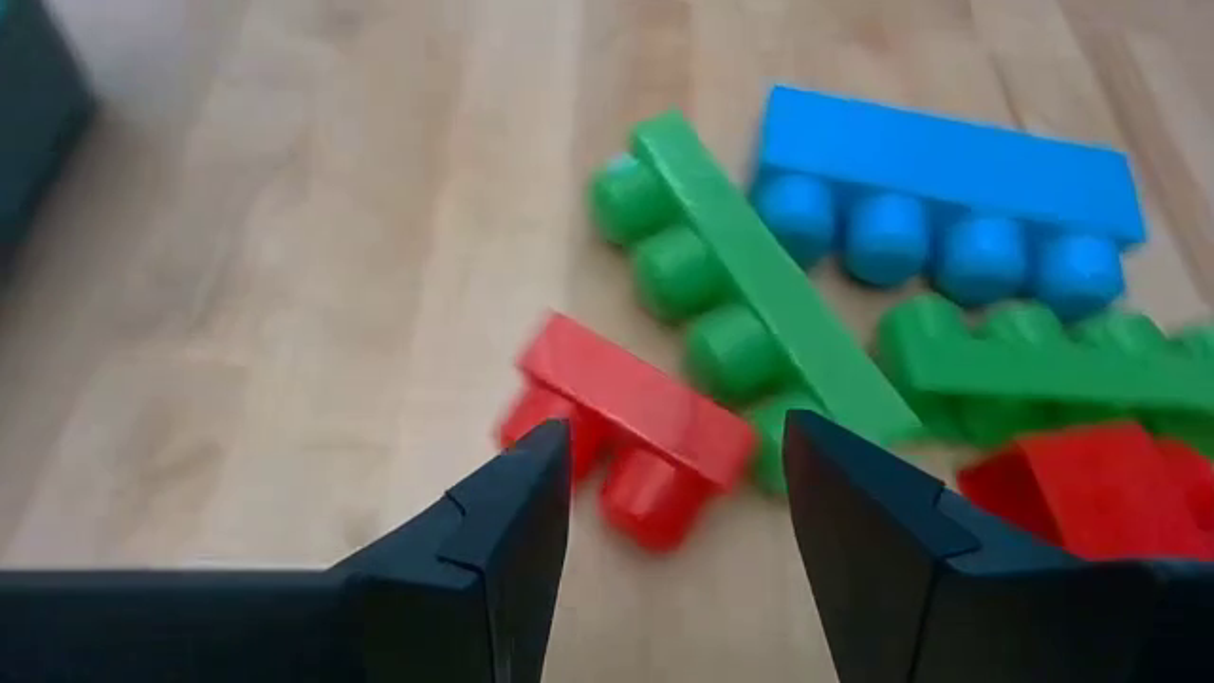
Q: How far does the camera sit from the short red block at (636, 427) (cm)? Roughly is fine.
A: Roughly 15 cm.
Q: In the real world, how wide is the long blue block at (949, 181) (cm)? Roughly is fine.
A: I'd say 6 cm.
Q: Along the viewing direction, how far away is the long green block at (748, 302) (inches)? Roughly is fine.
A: Depth: 7 in.
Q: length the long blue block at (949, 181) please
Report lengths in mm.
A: I'd put the long blue block at (949, 181) at 124 mm.
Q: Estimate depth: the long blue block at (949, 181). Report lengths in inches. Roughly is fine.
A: Estimated at 8 in.
